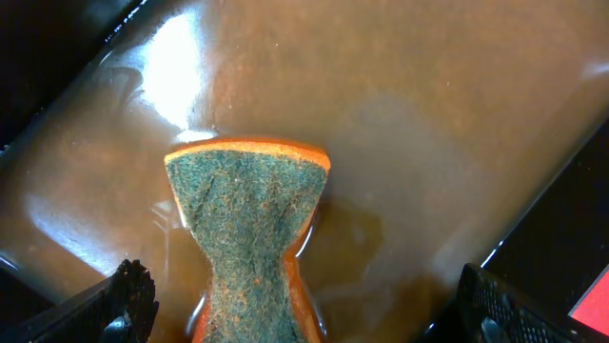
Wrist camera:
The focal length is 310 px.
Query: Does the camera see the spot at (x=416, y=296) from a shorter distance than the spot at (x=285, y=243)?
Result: nope
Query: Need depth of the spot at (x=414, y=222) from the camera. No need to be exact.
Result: 13 cm
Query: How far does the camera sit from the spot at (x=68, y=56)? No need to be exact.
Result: 10 cm
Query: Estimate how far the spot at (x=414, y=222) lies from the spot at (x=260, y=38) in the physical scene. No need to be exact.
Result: 10 cm
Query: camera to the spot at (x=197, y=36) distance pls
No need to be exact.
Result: 12 cm
